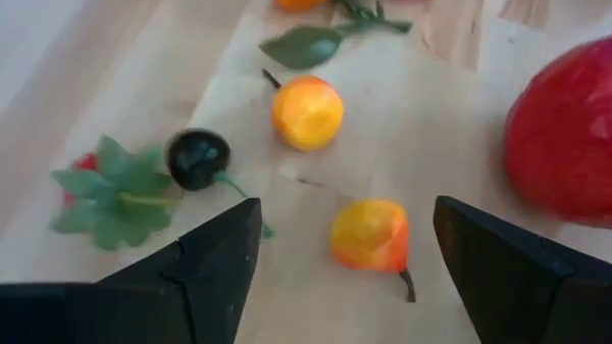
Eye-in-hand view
Is the dark berry to the right of the parallel jaws? (Y/N) N
is the leafy strawberry at pixel 107,190 farther than 6.4 centimetres from the gripper fingertips, measured straight-line? (Y/N) Y
Which way in the image should the gripper move, vertically, to close in on the dark berry? Reply with up or down. Up
